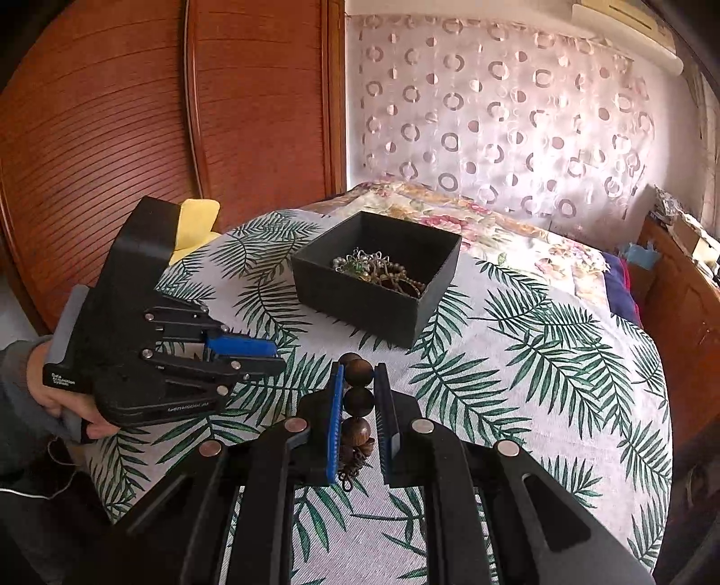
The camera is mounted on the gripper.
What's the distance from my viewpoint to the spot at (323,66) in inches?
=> 37.1 inches
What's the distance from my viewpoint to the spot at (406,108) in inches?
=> 66.9 inches
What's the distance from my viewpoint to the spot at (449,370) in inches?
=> 8.4 inches
